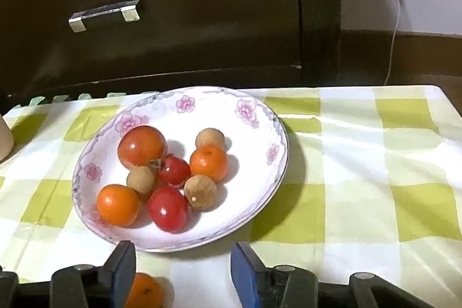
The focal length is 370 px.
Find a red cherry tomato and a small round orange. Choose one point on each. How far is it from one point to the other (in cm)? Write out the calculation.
Red cherry tomato: pixel (169, 206), depth ≈ 27.0 cm
Small round orange: pixel (117, 202), depth ≈ 27.6 cm
Gap in the image plane ≈ 3.9 cm
Depth gap = 27.6 − 27.0 = 0.6 cm
Straight-line distance = √(gap in the image plane² + depth gap²) = √(3.9² + 0.6²) = 3.9 cm
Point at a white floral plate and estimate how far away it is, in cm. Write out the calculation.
Position in the image: (256, 138)
Edges: (75, 207), (285, 130)
Span in the image = √((285 − 75)² + (207 − 130)²) = 224 px
Actual span ≈ 18.2 cm
Depth = focal length × actual span / span in the image = 370 × 18.2 / 224 = 30.1 cm
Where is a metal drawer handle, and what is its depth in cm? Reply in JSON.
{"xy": [87, 18], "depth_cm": 40.6}
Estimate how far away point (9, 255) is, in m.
0.31
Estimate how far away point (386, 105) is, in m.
0.31
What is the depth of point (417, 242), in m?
0.22
